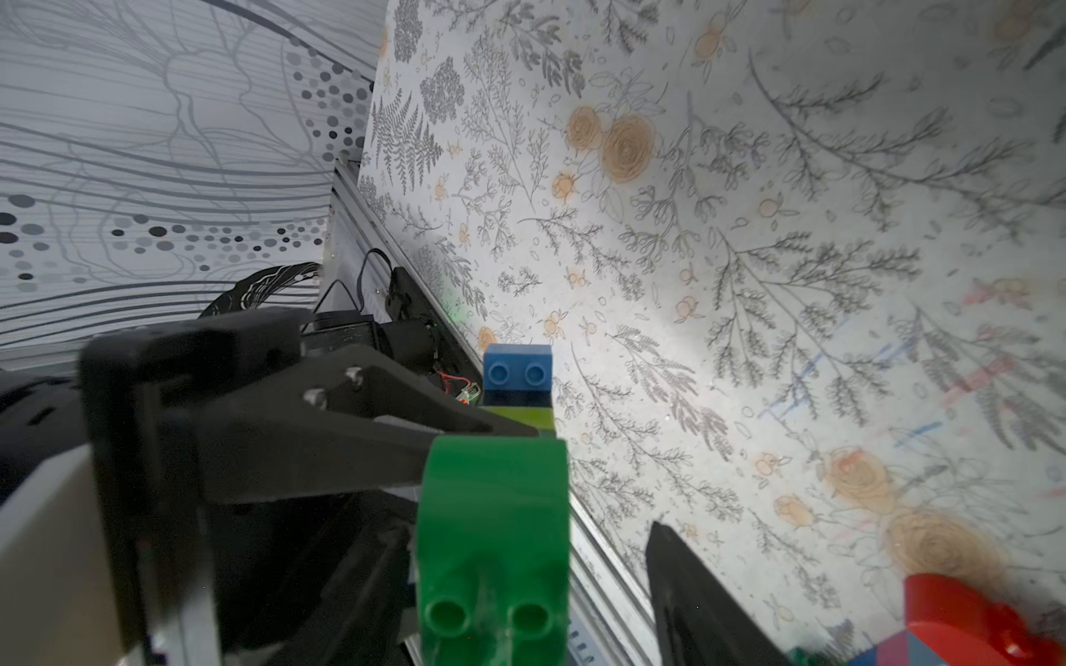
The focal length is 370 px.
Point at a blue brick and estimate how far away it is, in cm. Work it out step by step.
Position in the image: (516, 364)
Edge pixels: (484, 367), (551, 369)
Apparent size = sqrt((551 - 484)**2 + (369 - 367)**2) = 67 px
True size ~ 2.7 cm
Depth = focal length * true size / apparent size = 370 * 2.7 / 67 = 14.9 cm
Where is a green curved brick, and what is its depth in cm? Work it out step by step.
Position in the image: (505, 525)
Edge pixels: (416, 550), (568, 550)
Apparent size = 568 - 416 = 152 px
True size ~ 2.9 cm
Depth = focal length * true size / apparent size = 370 * 2.9 / 152 = 7.1 cm
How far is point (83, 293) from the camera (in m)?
0.491
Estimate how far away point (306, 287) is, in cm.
68.7
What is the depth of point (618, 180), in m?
0.260
